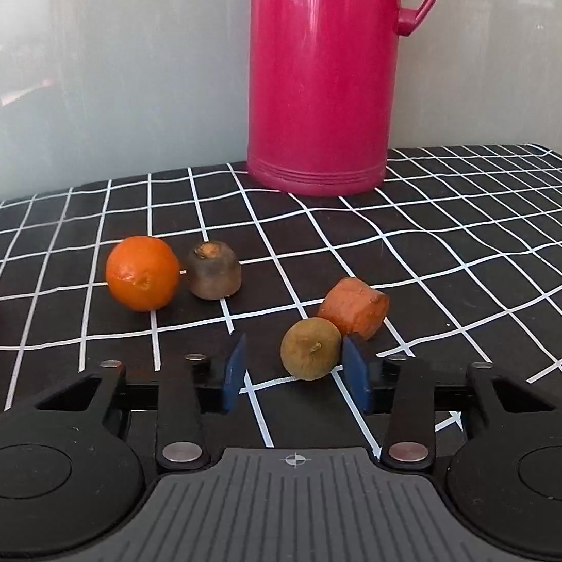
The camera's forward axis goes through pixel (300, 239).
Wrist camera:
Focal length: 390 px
**Question:** Determine the vector, in centimetres, from the camera's origin to the carrot stub, with components along x right, y down, z forward.
**Answer:** 2.6, 2.7, 16.9

**Question:** Relative to the camera, what is the 3D location of the pink thermos? Give three values in centimetres along the axes x right, y down, z forward.
**Answer:** 2.0, -15.3, 26.5

